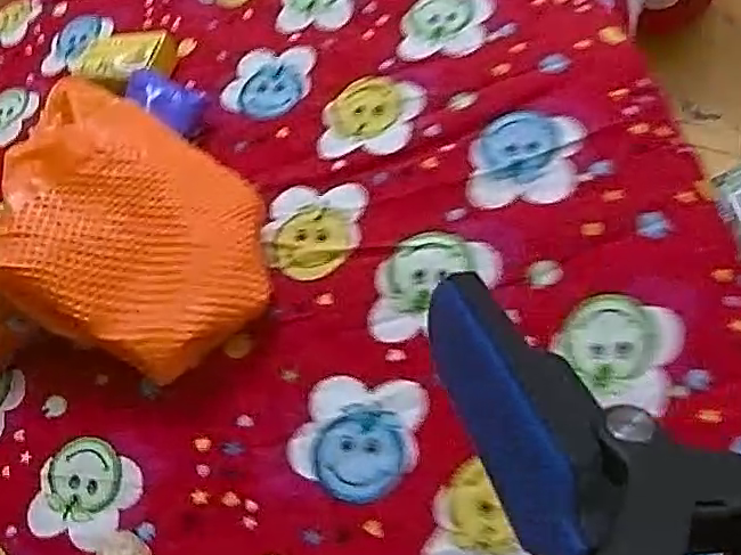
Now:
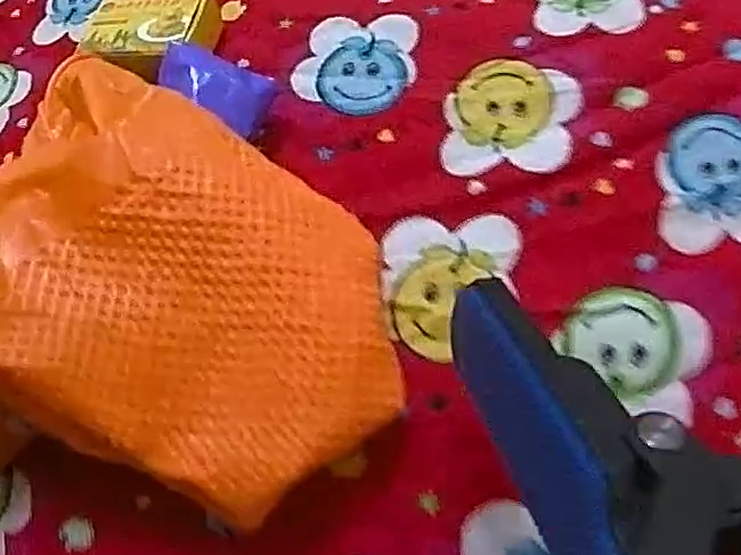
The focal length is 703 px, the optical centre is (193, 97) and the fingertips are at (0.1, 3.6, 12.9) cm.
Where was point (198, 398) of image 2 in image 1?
[133, 290]
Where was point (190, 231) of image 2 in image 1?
[131, 184]
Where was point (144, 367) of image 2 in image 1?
[99, 269]
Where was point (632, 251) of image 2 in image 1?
[447, 207]
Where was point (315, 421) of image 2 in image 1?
[210, 312]
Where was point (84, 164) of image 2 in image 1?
[66, 142]
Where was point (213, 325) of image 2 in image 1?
[143, 242]
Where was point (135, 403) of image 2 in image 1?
[92, 293]
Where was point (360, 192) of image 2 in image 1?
[259, 170]
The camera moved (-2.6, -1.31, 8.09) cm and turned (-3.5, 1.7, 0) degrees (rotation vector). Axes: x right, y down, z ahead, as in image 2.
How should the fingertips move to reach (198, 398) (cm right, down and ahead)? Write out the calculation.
Same point in image 1: (133, 290)
Lens distortion: too large to triangulate
Depth by eye ≈ 12.2 cm
Right of the camera ≈ 0.1 cm
Down from the camera ≈ 5.6 cm
Offset = (right, down, depth) − fingertips = (0.1, 5.6, 12.2) − (0.1, 3.6, 12.9) = (0.0, 2.0, -0.7) cm
Between the fingers? maybe
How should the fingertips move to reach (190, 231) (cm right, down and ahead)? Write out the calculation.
Same point in image 1: (131, 184)
Lens distortion: small
Without the rotation = (131, 184) rotated by (3.5, -1.7, 0) degrees = (110, 141)
Parallax in y = 141 − 231 = -90 px
Pixels from centre = 141 − 97 = 44 px
Depth = (focal length × move down − pixels from centre × move ahead) ÷ parallax = (703 × (-1.31) − 44 × 8.09) ÷ (-90) = (-920.93 − 355.96) ÷ (-90) = -1276.89 ÷ (-90) = 14.2 cm
Right of the camera = (x − centre x) × depth ÷ focal length = (190 − 193) × 14.2 ÷ 703 = -0.1 cm
Down from the camera = (y − centre y) × depth ÷ focal length = (231 − 97) × 14.2 ÷ 703 = 2.7 cm
Offset = (right, down, depth) − fingertips = (-0.1, 2.7, 14.2) − (0.1, 3.6, 12.9) = (-0.2, -0.9, 1.3) cm
Between the fingers? maybe
